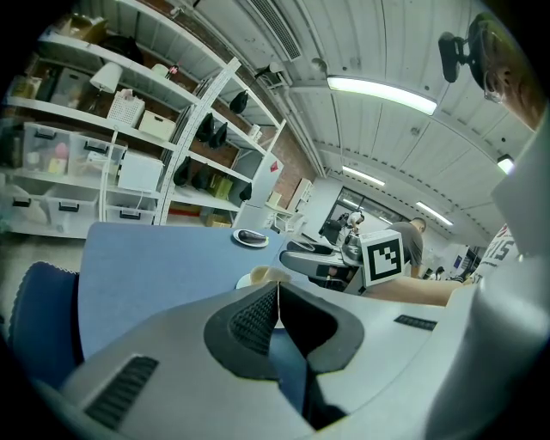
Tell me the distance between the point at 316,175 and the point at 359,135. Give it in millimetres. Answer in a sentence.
The segment joining the point at 316,175 and the point at 359,135 has a length of 2863 millimetres.
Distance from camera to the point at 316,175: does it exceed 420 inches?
no
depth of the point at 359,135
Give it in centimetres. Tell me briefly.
The point at 359,135 is at a depth of 207.7 centimetres.
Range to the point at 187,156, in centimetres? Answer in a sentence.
The point at 187,156 lies at roughly 92.2 centimetres from the camera.
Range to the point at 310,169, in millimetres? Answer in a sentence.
The distance from the camera to the point at 310,169 is 4320 millimetres.
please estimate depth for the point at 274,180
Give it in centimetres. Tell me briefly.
The depth of the point at 274,180 is 207.2 centimetres.
